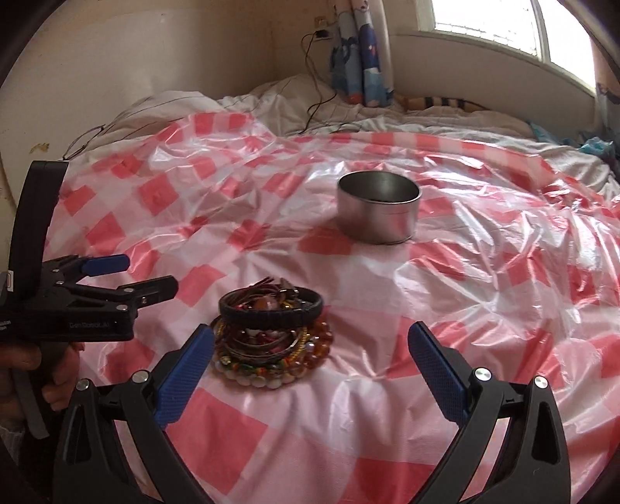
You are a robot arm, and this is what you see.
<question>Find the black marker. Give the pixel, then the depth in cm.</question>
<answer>No black marker in view, so I can't say.</answer>
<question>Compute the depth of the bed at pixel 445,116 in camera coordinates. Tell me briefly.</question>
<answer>In camera coordinates, the bed at pixel 445,116 has a depth of 65 centimetres.</answer>
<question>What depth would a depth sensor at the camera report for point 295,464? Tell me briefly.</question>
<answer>The distance between the lens and point 295,464 is 9 centimetres.</answer>
